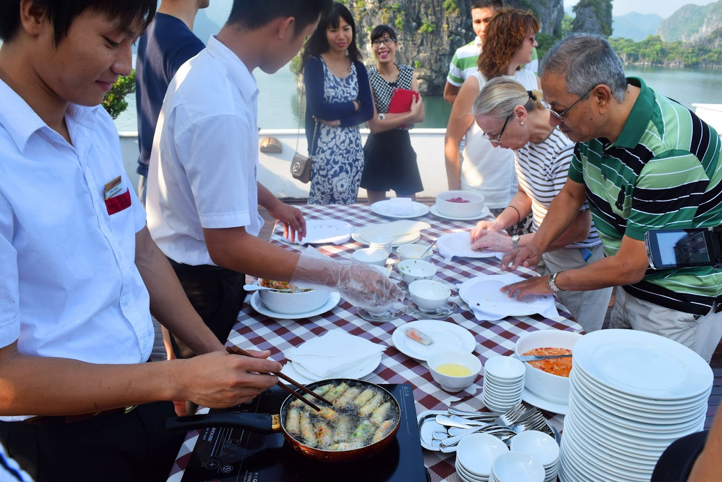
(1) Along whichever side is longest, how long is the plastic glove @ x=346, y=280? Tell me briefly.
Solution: 0.27 meters end to end.
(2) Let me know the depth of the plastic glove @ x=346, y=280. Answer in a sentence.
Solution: I'd estimate 1.35 meters.
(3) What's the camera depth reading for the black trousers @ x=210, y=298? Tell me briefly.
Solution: 1.54 meters from the camera.
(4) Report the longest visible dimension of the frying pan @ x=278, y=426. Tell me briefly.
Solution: Looks like 0.37 meters.
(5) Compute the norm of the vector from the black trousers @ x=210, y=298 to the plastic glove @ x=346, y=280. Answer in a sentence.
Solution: I'd say 0.43 meters.
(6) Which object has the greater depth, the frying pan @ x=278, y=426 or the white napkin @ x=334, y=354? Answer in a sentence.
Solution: I'd go with the white napkin.
